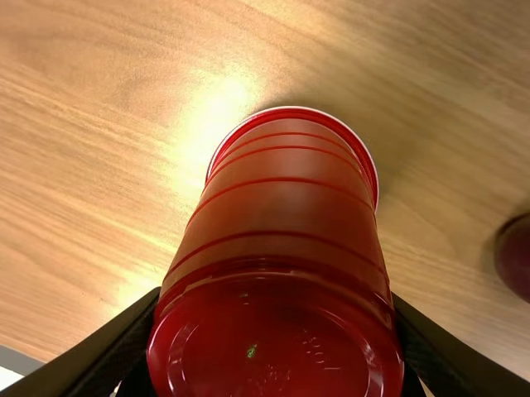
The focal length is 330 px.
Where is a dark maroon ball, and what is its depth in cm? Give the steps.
Pixel: (512, 244)
Edges: (512, 220), (512, 289)
Apparent size = 289 − 220 = 69 px
Actual size ≈ 3.9 cm
Depth = focal length × actual size ÷ apparent size = 330 × 3.9 ÷ 69 = 18.7 cm
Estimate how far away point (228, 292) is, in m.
0.06
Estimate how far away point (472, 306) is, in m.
0.21
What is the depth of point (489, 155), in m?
0.17
